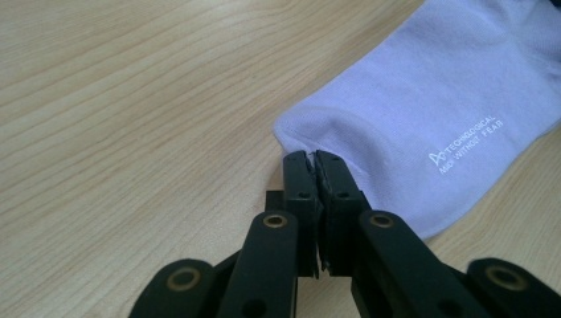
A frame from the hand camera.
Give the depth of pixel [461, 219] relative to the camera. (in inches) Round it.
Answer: Roughly 5 inches
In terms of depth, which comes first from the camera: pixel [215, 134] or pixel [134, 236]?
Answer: Pixel [134, 236]
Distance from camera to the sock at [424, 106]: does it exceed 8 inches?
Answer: No
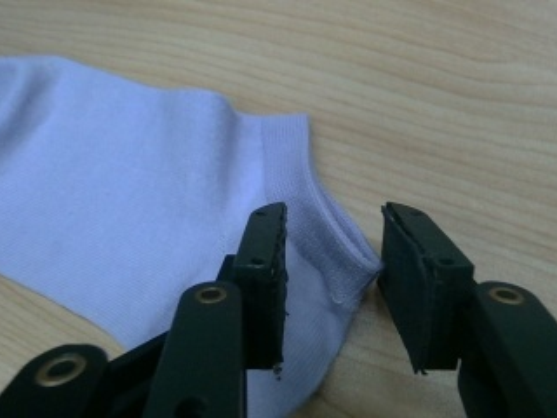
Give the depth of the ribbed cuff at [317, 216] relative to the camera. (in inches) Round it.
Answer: Roughly 4 inches
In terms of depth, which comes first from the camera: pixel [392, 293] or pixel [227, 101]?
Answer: Pixel [392, 293]
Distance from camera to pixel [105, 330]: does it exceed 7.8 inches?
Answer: No
